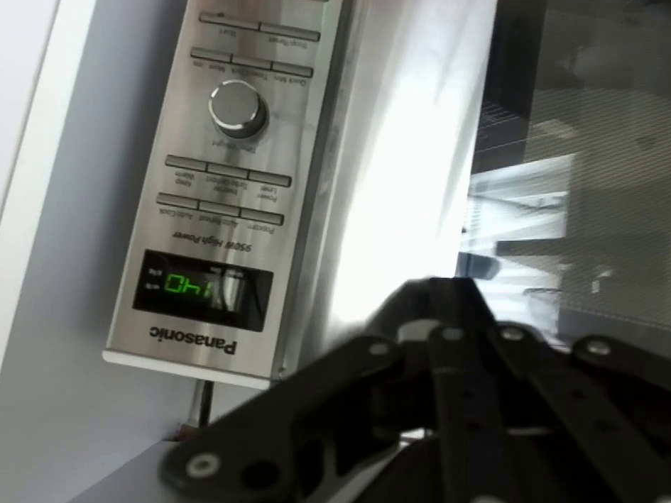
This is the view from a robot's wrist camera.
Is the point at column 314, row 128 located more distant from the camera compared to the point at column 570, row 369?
Yes

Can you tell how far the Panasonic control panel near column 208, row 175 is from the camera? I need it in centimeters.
27.7 cm

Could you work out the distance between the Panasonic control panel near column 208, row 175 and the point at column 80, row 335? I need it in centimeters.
13.3 cm

